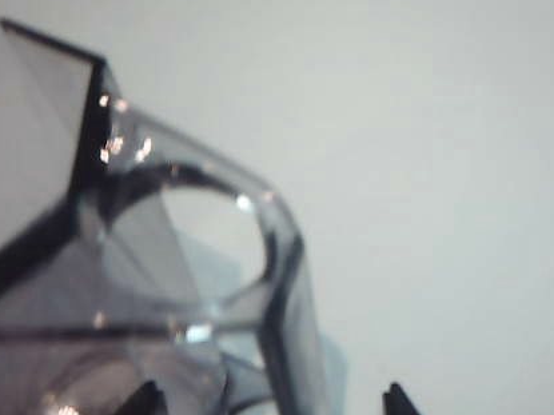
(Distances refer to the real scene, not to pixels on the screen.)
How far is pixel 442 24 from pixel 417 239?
0.406ft

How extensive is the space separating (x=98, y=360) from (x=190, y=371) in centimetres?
3.0

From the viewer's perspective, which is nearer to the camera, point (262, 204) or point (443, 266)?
point (443, 266)

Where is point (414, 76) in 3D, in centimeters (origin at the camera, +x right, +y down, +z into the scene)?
(5.7, -5.5, 24.7)

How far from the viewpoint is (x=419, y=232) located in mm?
195

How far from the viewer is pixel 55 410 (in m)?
0.18

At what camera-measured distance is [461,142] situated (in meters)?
0.22

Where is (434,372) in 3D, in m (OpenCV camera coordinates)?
(0.042, 0.044, 0.164)

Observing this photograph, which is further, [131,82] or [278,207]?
[131,82]

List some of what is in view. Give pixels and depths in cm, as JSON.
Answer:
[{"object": "handle", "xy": [248, 292], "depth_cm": 19.4}]

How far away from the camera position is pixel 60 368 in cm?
19.1

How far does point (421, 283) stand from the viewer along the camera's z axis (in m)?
0.18

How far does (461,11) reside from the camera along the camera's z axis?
271 millimetres

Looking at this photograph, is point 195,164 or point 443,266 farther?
point 195,164

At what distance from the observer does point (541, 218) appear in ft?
0.62

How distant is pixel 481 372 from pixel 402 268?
4.0cm

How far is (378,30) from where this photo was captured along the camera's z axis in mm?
275
